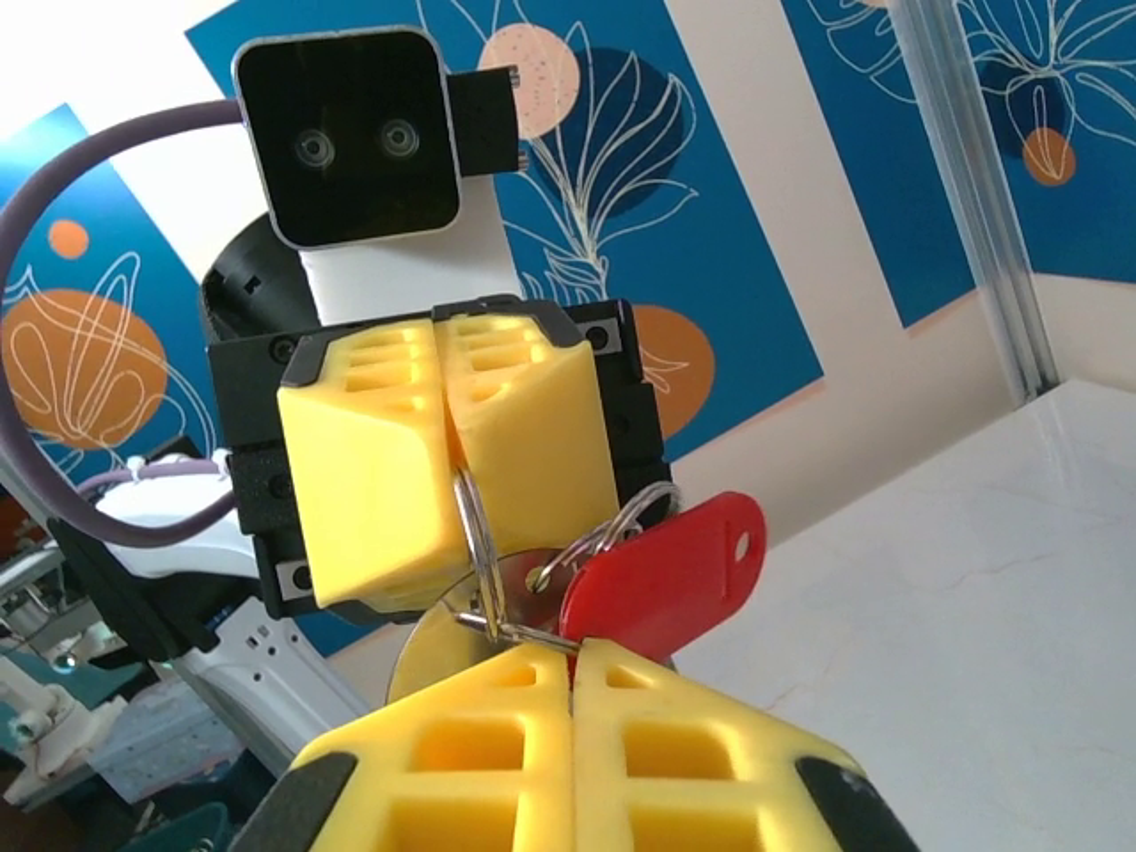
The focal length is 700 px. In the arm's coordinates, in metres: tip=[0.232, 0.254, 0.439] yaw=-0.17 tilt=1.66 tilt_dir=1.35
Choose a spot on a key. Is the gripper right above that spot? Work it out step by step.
Key: at (666, 572)
Going straight down, the gripper lands at: (574, 675)
Error right in the image ≈ 0.017 m
Error up in the image ≈ 0.010 m
Image right, in the arm's axes = (cos(yaw), sin(yaw)) = (cos(-0.17), sin(-0.17)) = (0.986, -0.169)
Image up, in the arm's axes = (-sin(yaw), cos(yaw)) = (0.169, 0.986)
Move = error right × image right + error up × image up = 0.017 × (0.986, -0.169) + 0.010 × (0.169, 0.986) = (0.018, 0.007) m
Goal = tip + move = (0.232, 0.254) + (0.018, 0.007) = (0.250, 0.261) m
Length of the move = √(0.018² + 0.007²) = 0.019 m
Lined up (within 0.02 m)? 0.019 < 0.02, so yes
